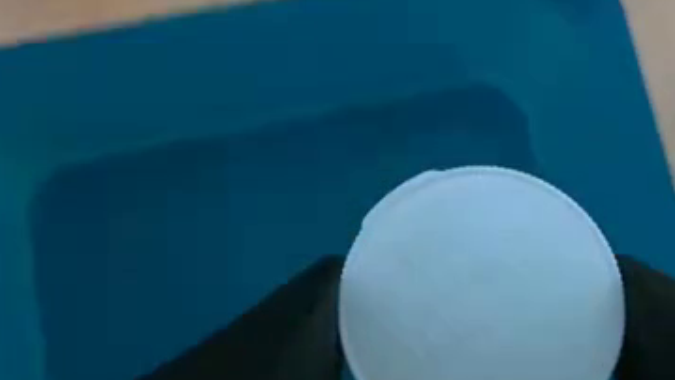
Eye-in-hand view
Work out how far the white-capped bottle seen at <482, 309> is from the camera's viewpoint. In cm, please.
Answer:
9.2 centimetres
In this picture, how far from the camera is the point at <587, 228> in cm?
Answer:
9.2 centimetres
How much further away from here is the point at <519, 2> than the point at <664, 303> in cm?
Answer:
6.6 centimetres
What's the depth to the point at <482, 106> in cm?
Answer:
19.8 centimetres
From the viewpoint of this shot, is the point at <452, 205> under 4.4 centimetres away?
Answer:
No
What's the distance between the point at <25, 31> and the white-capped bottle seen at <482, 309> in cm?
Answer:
19.0 centimetres
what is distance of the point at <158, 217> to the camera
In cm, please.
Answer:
20.1 centimetres
